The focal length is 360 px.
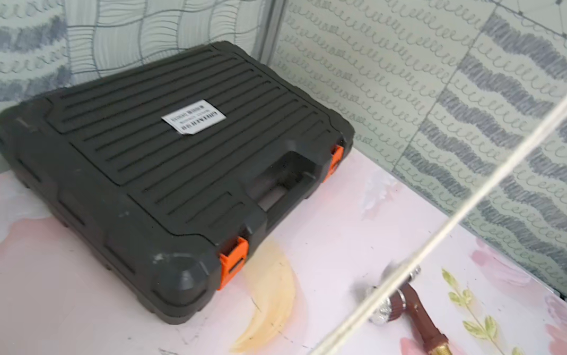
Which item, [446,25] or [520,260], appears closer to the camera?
[446,25]

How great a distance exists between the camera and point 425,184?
0.676 m

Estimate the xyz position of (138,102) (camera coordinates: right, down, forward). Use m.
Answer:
(-0.172, -0.082, 0.421)

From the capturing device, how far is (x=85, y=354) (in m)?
0.297

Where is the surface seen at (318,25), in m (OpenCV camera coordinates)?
(0.063, -0.262, 0.673)

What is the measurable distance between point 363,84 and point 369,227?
27.6cm

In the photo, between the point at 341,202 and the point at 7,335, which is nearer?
the point at 7,335

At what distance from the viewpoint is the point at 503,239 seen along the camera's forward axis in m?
0.631

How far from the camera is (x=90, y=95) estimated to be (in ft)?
1.325

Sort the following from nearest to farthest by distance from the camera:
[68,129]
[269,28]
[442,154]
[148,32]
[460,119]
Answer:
[68,129]
[148,32]
[460,119]
[442,154]
[269,28]

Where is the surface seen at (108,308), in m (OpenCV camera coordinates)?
(-0.166, 0.117, 0.330)

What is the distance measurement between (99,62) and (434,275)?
51.6cm

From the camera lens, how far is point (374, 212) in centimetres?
53.9

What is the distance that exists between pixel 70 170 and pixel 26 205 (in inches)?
3.79

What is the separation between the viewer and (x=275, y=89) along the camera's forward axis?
1.766 feet

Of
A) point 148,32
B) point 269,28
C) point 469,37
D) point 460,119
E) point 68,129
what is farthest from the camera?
point 269,28

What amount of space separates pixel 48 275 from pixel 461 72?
0.601m

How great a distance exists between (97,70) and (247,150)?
22.7cm

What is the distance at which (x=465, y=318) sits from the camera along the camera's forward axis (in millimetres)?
456

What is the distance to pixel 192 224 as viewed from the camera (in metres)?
0.325

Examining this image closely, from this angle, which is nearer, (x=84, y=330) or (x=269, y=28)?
(x=84, y=330)

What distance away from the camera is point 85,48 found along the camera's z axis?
1.414ft

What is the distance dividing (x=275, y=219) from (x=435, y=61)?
0.375 metres
